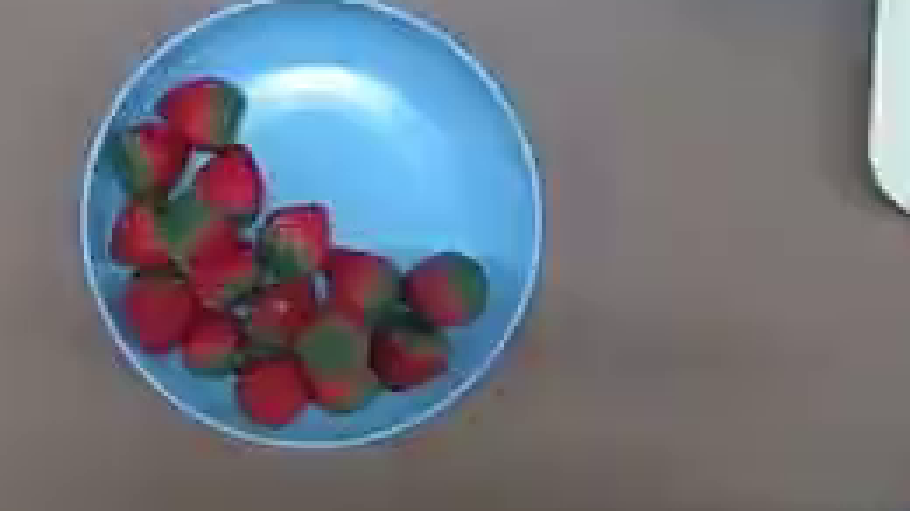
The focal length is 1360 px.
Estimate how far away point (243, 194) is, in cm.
57.8
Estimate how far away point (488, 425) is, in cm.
61.9
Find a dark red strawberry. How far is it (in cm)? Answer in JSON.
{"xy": [197, 110], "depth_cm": 57.5}
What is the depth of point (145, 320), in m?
0.585
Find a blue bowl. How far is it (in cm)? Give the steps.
Location: (376, 120)
Opposite edges: (82, 220), (540, 220)
Apparent span = 540 - 82 = 458 px
Real span ~ 19.9 cm
Distance from the camera = focal length * real span / apparent span = 1360 * 19.9 / 458 = 59.1 cm
